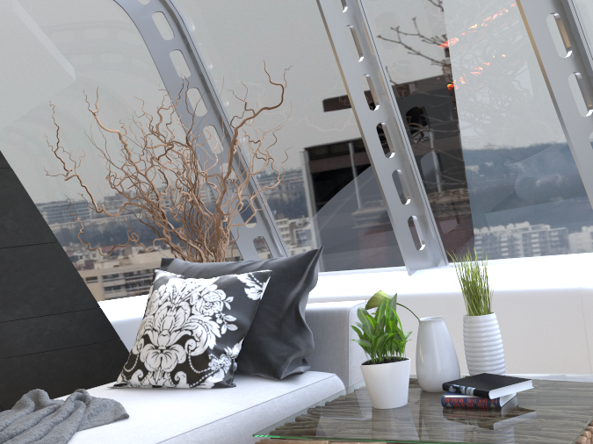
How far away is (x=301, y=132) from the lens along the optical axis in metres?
5.22

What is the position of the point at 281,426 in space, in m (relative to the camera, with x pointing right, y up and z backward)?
(-0.05, -0.65, -2.50)

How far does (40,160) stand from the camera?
5209mm

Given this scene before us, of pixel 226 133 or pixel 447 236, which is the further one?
pixel 226 133

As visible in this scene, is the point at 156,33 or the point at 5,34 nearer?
the point at 5,34

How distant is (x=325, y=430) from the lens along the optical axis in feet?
7.84

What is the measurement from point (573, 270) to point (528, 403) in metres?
1.57

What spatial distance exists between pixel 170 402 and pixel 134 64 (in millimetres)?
3205

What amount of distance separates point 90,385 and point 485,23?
2.90 m

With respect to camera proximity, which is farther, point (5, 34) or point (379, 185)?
point (5, 34)

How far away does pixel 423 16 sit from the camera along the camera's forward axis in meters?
4.27

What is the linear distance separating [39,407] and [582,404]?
1934mm

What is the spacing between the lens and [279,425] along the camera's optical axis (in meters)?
2.52

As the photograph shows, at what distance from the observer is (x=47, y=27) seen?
5.28 meters

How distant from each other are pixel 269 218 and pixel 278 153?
1.86 feet

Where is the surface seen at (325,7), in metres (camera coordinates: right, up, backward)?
(0.16, 1.21, -4.37)

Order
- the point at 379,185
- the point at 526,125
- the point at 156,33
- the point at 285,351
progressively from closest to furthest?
the point at 285,351 < the point at 526,125 < the point at 379,185 < the point at 156,33

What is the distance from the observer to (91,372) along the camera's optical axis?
435 centimetres

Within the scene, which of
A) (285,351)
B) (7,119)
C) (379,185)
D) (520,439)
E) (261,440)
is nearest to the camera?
(520,439)

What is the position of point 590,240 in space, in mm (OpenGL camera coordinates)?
(1534, -98, -4118)

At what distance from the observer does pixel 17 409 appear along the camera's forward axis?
9.72ft

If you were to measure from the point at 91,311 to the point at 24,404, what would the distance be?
1.43 meters

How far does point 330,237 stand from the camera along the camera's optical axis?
542 centimetres
